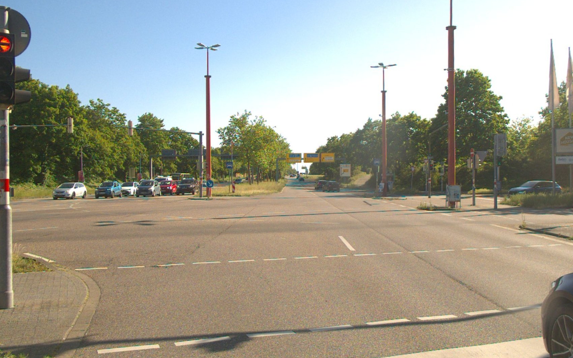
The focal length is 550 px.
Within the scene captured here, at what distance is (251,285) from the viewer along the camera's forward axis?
8148 millimetres

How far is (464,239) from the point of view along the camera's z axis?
14.7 meters

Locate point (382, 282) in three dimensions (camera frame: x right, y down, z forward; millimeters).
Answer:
(1504, 1537, 8525)

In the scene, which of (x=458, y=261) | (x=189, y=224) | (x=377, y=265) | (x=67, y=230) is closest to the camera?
(x=377, y=265)

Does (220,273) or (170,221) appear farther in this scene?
(170,221)

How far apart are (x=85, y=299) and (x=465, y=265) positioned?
679 centimetres

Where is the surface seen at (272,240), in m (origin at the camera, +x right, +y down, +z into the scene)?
(-0.36, 1.51, 14.06)

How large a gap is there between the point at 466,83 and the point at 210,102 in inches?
1356

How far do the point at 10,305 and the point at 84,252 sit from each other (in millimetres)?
5341

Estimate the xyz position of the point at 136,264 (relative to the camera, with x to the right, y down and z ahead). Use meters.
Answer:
(-2.82, 1.53, 10.27)

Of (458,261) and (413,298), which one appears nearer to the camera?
(413,298)

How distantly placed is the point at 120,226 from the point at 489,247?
37.7 feet

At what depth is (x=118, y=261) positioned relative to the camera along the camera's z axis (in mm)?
10686

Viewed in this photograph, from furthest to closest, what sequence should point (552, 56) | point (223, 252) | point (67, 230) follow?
point (552, 56), point (67, 230), point (223, 252)

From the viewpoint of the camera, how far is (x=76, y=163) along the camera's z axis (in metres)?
73.1

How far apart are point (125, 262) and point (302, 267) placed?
11.3ft

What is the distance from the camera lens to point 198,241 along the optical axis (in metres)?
13.8

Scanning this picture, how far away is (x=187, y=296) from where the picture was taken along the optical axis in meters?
7.42

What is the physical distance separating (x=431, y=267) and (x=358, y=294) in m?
2.83

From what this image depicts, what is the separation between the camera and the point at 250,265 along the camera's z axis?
10134 mm

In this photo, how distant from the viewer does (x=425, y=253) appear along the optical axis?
11.8m

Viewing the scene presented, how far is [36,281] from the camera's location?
853 cm

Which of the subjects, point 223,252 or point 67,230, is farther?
point 67,230
